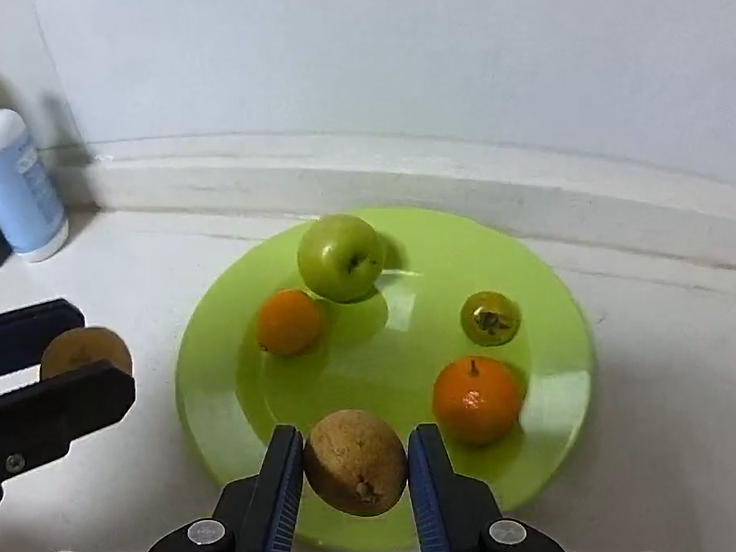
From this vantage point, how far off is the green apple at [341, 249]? Estimated at 26.9 cm.
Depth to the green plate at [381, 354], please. The depth is 27.0 cm.
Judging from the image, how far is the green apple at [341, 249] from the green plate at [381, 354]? Around 6.2 cm, point to point.
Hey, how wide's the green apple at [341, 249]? About 4.8 cm.
